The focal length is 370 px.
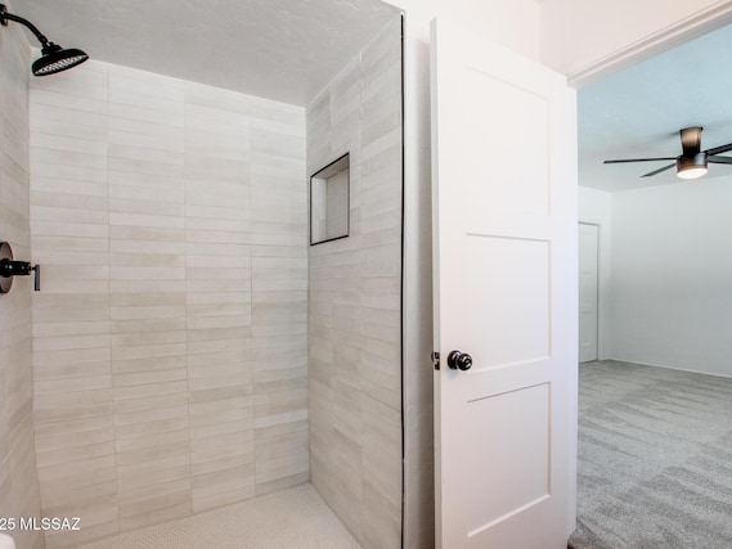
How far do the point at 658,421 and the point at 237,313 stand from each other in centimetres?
346

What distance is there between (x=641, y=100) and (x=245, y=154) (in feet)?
9.02

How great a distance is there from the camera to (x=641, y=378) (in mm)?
4319

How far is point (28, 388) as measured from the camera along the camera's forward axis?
1.66m

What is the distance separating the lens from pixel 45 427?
5.67 ft

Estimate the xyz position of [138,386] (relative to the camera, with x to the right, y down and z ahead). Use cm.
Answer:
(-112, 55, 188)

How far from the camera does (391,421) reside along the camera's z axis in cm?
148

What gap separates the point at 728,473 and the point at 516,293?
6.95 ft

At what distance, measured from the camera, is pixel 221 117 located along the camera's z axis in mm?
2059

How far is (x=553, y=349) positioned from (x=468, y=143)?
0.91m

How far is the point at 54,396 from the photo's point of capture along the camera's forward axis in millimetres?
1739

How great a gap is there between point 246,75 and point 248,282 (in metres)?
1.08

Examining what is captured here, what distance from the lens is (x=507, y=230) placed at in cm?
138

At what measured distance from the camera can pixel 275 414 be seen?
2180 mm

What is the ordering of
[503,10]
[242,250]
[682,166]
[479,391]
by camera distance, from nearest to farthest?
1. [479,391]
2. [503,10]
3. [242,250]
4. [682,166]

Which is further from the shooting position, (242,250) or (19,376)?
(242,250)

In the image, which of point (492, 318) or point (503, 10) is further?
point (503, 10)

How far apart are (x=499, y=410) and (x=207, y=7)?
1.90m

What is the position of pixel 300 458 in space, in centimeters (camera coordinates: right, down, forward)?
(-39, 111, 224)

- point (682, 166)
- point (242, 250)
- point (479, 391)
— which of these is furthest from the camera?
point (682, 166)

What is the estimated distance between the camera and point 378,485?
1.56 metres

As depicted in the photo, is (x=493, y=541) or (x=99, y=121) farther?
(x=99, y=121)

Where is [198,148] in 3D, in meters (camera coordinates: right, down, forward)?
(-0.89, -0.67, 2.01)
